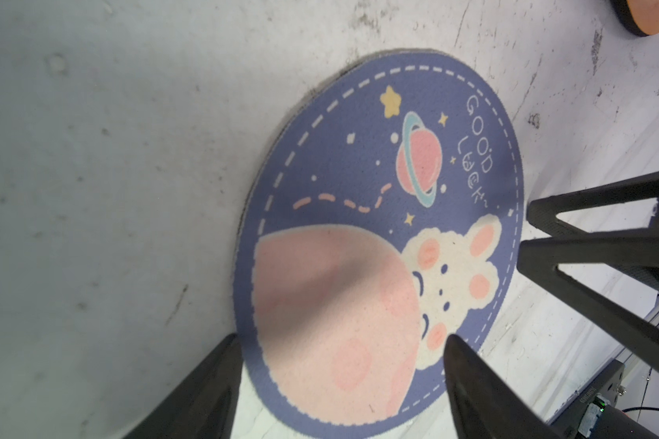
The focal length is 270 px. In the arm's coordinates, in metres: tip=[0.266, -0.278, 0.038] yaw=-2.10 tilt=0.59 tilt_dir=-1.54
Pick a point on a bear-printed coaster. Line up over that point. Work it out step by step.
Bear-printed coaster: at (380, 230)
Going straight down, the gripper lands at: (327, 323)
Offset right in the picture: about 0.025 m
Offset up in the picture: about 0.034 m
Picture right, in the arm's axes = (cos(yaw), sin(yaw)) = (cos(-2.10), sin(-2.10)) = (-0.505, -0.863)
Picture up, in the arm's axes = (-sin(yaw), cos(yaw)) = (0.863, -0.505)
Move = offset right * picture right + offset up * picture up = 0.025 * (-0.505, -0.863) + 0.034 * (0.863, -0.505) = (0.017, -0.039) m
New position = tip + move = (0.266, -0.278) + (0.017, -0.039) = (0.283, -0.317) m
Length of the move = sqrt(0.017^2 + (-0.039)^2) = 0.043 m
Lined up to begin with (within 0.02 m)? 0.043 >= 0.02, so no
